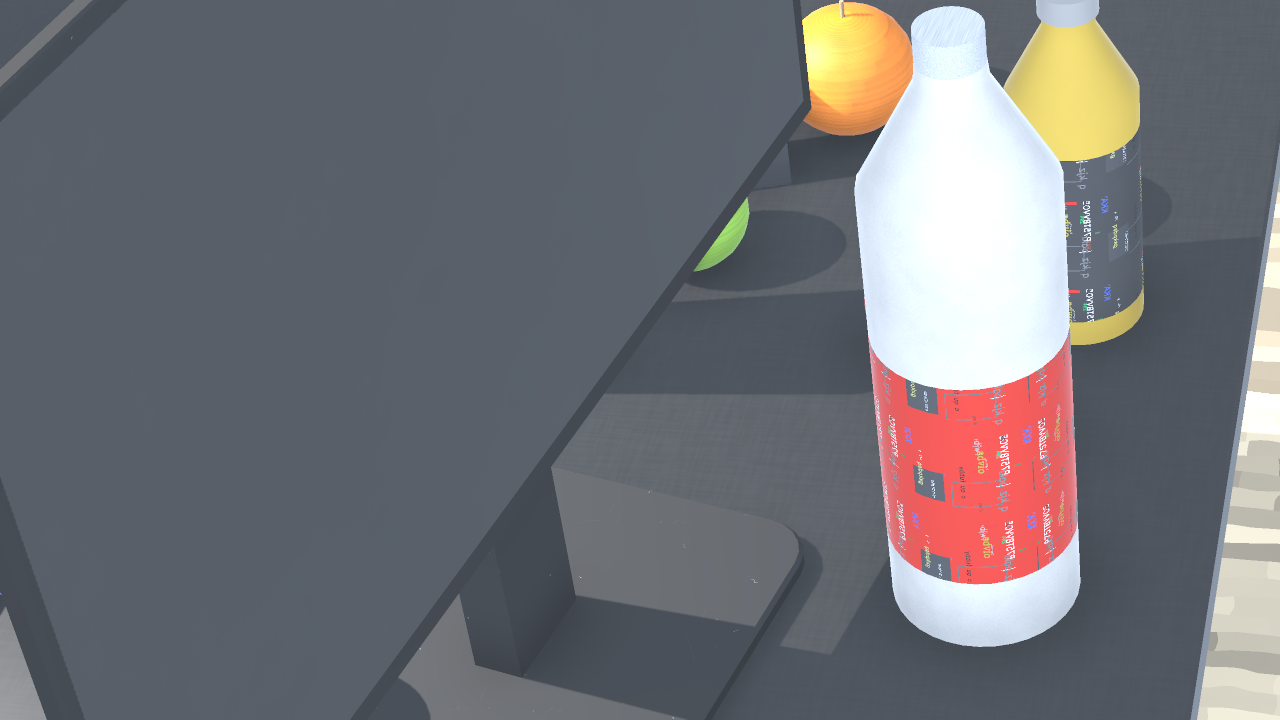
What depth would a depth sensor at the camera report for the bottle at (x=1094, y=159)? Report lengths in centimetres. Number only.
144
Between pixel (x=436, y=670) and the bottle at (x=1094, y=159), what's the distance? Report lengths in centimetres. Number only.
40
Length of the straight line joining pixel (x=466, y=344) and pixel (x=561, y=707)? Report lengths in centimetres. Number only.
21
whether pixel (x=390, y=149) is farther from the viewer than pixel (x=854, y=6)
Answer yes or no.
No
Depth to pixel (x=429, y=579), please. Report lengths in centimetres. Number only.
124
Estimate the distance between the camera and pixel (x=446, y=251). Report lengths in centimetres. Number only.
120
